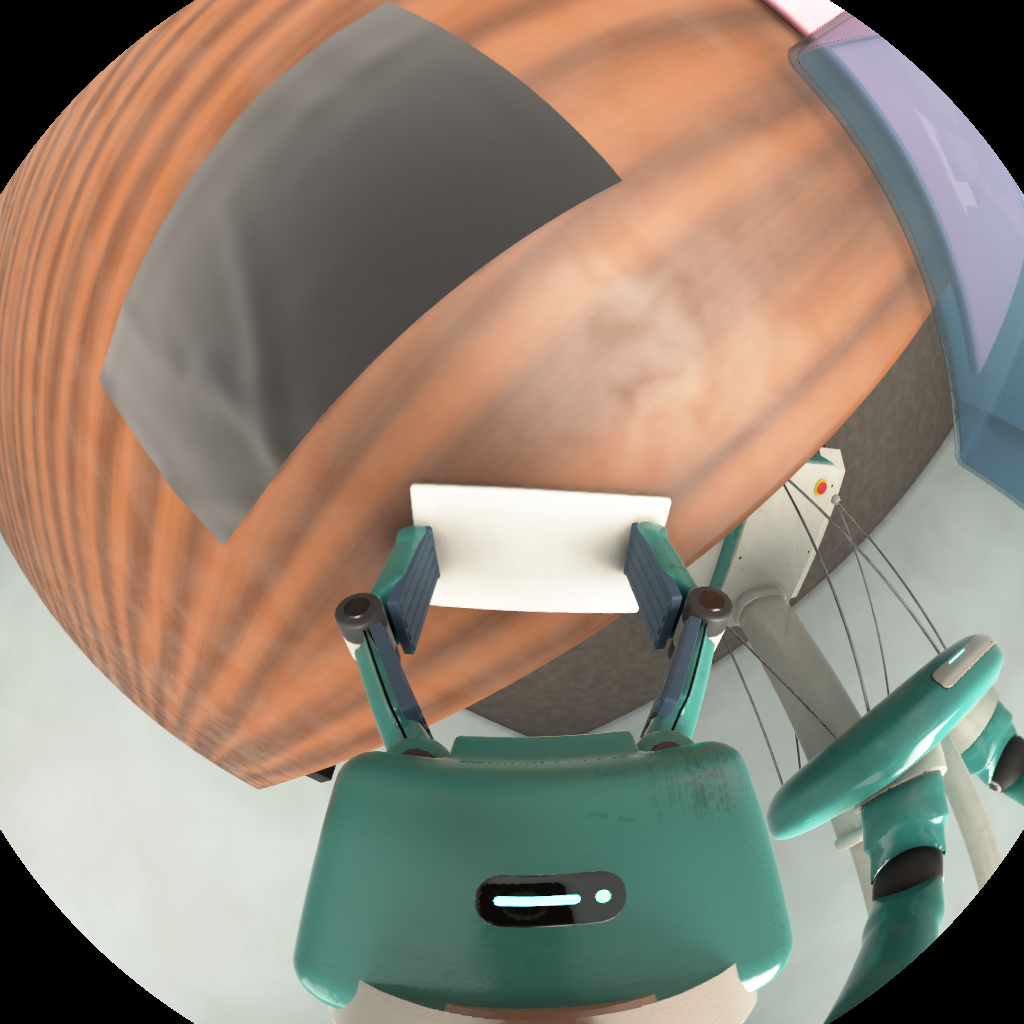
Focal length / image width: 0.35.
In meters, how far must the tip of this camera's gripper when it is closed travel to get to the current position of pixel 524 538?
0.010

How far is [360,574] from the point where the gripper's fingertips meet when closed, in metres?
0.081

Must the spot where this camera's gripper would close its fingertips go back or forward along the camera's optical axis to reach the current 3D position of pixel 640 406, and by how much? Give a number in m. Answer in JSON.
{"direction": "back", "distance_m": 0.018}

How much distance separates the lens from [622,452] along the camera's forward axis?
0.412 ft

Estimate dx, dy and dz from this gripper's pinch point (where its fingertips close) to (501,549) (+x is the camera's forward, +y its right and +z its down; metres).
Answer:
(0.007, -0.012, -0.004)

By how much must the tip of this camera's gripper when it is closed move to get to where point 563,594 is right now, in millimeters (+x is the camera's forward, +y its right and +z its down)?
(18, 14, 17)

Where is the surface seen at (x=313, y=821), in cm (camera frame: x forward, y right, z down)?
(68.9, -59.6, 92.9)

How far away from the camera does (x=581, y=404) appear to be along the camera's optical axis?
11.8 cm

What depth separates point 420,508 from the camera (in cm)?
13.4

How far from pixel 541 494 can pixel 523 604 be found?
0.054 meters

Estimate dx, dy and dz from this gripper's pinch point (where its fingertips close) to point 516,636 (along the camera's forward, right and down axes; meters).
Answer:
(0.037, -0.006, 0.043)

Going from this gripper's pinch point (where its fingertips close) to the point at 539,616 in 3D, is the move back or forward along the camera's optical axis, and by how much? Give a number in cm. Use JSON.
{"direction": "forward", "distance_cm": 3.0}

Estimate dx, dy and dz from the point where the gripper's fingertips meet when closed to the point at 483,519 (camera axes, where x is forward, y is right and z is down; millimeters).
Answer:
(1, -18, -16)

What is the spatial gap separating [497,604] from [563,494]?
5.9 centimetres

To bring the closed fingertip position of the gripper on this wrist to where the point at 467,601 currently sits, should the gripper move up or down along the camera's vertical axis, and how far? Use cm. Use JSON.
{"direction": "down", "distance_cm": 2.1}

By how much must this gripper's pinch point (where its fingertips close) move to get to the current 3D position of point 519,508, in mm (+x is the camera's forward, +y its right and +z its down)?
(-2, -5, -20)

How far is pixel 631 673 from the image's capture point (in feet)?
4.371

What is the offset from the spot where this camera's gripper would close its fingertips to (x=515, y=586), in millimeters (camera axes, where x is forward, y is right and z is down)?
(16, -6, 13)

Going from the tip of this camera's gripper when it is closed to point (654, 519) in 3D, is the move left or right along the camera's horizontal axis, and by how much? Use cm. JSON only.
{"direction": "right", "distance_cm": 4.8}

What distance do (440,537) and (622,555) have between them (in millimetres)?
73
